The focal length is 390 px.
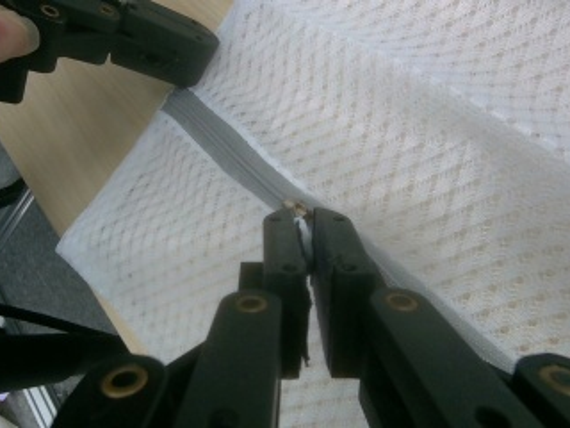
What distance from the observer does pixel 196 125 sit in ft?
0.552

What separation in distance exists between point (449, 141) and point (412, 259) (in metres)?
0.042

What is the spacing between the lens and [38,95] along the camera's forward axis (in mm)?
214

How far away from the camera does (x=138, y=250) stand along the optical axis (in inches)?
6.42

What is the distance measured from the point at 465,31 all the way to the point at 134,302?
16.5 cm

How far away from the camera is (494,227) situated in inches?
4.98

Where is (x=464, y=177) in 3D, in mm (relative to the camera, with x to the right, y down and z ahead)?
(59, -12, 131)

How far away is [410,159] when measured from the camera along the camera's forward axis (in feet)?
0.453

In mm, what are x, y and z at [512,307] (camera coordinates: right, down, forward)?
(70, 29, 122)

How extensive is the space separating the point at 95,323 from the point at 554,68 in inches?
37.52

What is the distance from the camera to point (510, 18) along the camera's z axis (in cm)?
13.1

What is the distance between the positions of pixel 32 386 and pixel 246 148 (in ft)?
1.052

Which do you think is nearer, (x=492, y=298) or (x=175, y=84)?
(x=492, y=298)

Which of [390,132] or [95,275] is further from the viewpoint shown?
[95,275]

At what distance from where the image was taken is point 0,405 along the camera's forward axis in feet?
3.072

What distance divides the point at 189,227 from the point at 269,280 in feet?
0.301

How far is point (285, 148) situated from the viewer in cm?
15.4

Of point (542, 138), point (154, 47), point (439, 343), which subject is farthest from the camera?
point (154, 47)

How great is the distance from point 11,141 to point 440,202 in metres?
0.234

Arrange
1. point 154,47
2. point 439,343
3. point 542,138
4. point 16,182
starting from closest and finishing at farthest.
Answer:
point 439,343 < point 542,138 < point 154,47 < point 16,182

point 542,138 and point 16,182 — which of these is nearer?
point 542,138

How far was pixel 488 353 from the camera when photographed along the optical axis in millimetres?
122

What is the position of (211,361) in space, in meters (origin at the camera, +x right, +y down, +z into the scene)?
(-0.011, 0.021, 0.055)
